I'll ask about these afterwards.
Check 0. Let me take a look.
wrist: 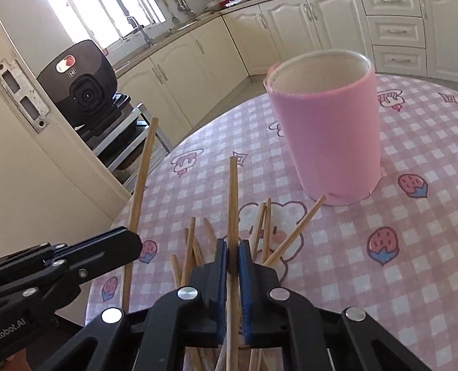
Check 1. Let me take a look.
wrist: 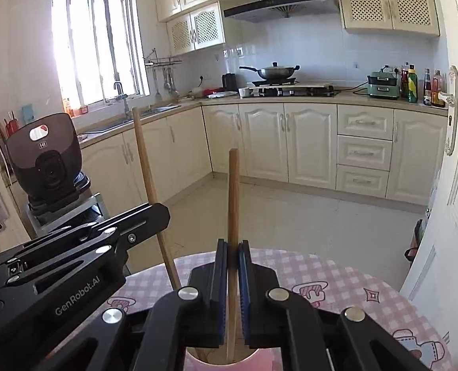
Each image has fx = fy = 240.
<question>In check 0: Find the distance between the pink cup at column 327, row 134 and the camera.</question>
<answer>approximately 144 mm</answer>
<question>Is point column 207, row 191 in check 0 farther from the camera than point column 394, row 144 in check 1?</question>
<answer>no</answer>
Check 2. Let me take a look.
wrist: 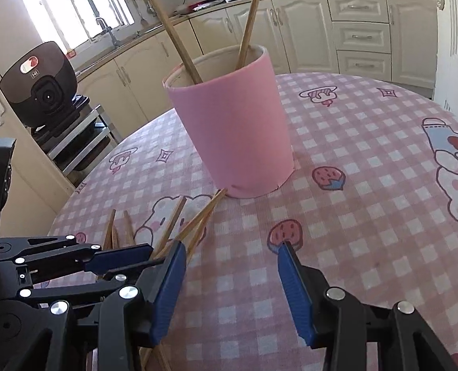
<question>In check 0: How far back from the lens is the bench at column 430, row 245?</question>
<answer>approximately 131 mm</answer>
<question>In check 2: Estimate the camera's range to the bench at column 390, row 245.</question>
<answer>approximately 135 mm</answer>
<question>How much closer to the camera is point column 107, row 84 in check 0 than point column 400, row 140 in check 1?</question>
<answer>560 mm</answer>
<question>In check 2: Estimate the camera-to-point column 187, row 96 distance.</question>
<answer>approximately 144 mm</answer>
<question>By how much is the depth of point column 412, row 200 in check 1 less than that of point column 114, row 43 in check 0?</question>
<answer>350 mm</answer>
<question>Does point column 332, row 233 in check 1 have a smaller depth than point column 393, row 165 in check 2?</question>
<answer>no</answer>
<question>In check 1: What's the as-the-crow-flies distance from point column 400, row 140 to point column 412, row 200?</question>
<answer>approximately 453 mm</answer>
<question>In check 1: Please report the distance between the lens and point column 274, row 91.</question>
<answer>approximately 1835 mm</answer>
